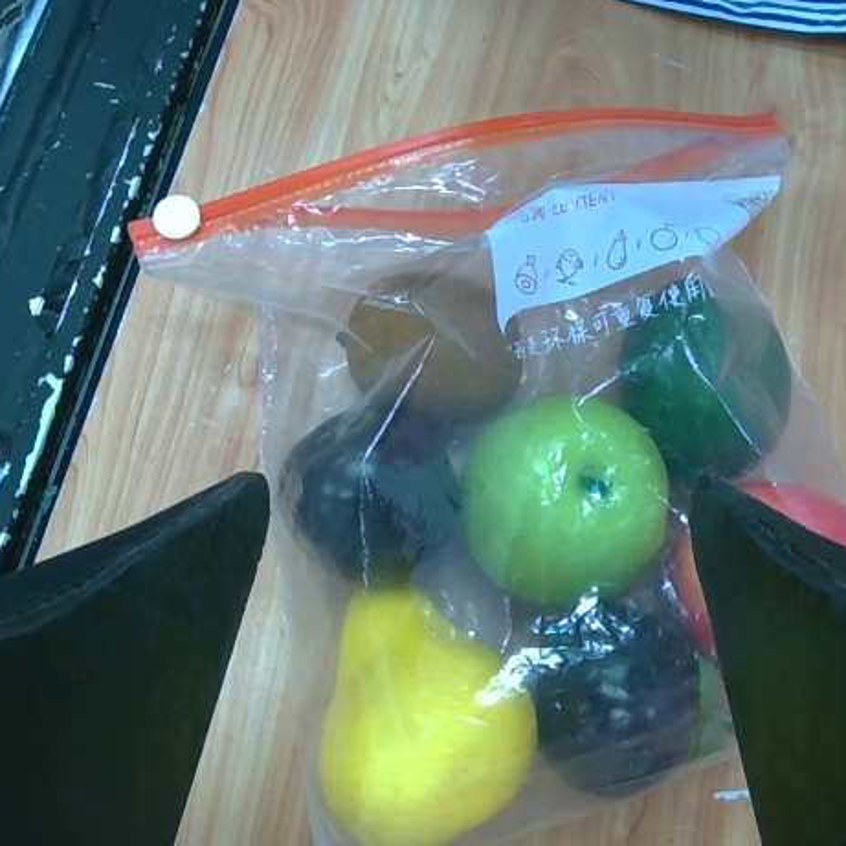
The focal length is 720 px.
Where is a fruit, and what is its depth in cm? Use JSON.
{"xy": [562, 478], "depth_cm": 23.8}
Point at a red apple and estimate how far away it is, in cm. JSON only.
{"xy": [815, 511], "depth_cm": 25.6}
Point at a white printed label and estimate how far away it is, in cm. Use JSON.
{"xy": [582, 239], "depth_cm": 24.6}
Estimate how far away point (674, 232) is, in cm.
24.2
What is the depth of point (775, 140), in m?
0.30
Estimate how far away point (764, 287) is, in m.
0.35
